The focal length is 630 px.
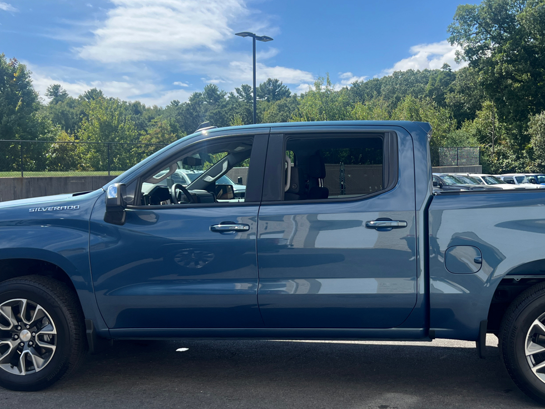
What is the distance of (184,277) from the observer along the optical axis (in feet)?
15.1

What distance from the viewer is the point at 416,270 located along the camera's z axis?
13.9 ft

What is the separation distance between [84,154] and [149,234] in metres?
22.6

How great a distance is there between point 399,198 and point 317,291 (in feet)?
2.84

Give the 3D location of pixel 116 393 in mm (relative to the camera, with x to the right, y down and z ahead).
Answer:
(-1180, 1436, 4857)

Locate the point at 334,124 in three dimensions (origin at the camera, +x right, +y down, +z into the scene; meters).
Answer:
(0.46, -0.58, 4.66)

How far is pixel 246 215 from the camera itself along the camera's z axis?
14.9 ft

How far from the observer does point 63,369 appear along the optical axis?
483cm

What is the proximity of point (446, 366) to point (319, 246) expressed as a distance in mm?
1823

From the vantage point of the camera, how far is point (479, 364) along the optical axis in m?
5.29

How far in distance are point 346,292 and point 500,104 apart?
56751 millimetres

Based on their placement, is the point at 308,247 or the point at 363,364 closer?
the point at 308,247

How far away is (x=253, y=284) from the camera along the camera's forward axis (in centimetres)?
450

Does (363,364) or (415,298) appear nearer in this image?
(415,298)

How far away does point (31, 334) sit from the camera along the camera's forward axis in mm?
4872

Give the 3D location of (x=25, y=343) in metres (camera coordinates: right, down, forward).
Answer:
(-1.85, 1.05, 4.88)

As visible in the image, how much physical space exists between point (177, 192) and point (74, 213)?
2.50 feet

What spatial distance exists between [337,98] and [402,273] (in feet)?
215

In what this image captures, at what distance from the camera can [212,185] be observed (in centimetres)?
491

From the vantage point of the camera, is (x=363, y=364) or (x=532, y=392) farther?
(x=363, y=364)

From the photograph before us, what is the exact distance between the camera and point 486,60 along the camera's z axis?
55.5 meters
